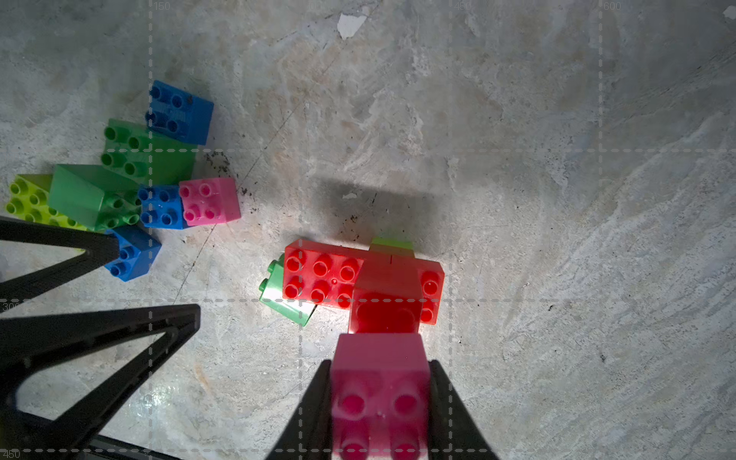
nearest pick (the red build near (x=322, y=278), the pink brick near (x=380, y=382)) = pink brick
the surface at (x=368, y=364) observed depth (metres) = 0.082
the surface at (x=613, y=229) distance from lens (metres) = 0.196
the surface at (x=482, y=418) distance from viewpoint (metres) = 0.231
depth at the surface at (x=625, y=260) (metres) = 0.200
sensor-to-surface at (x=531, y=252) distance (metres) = 0.203
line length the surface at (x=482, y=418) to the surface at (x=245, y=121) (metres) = 0.307
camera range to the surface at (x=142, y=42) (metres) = 0.192
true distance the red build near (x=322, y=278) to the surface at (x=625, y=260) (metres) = 0.229
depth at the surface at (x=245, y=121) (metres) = 0.198
